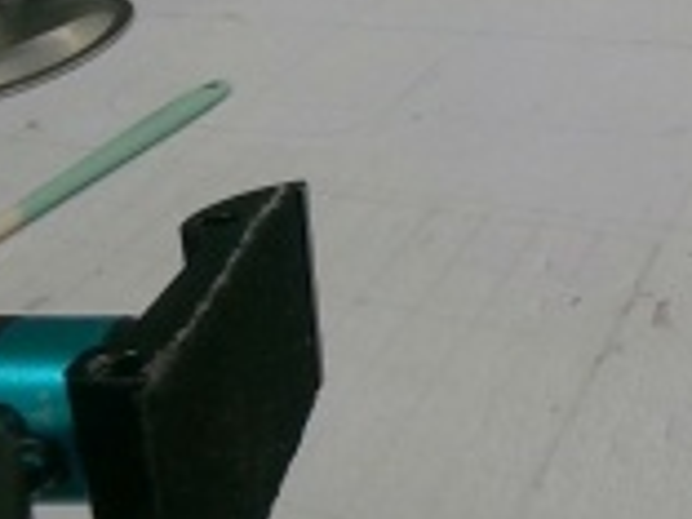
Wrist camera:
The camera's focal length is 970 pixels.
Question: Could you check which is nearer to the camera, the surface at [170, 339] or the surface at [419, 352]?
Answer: Looks like the surface at [170, 339].

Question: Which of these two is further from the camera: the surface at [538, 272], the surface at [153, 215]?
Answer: The surface at [153, 215] is the farther one.

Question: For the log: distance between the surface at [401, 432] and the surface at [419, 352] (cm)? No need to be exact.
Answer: Just about 3 centimeters.

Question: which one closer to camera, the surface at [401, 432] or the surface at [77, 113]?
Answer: The closer one is the surface at [401, 432].

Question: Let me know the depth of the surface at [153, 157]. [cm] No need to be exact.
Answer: Estimated at 40 centimeters.

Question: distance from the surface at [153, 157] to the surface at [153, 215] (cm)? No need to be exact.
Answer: Approximately 5 centimeters.

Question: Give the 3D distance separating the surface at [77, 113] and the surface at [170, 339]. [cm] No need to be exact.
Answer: ~39 centimeters

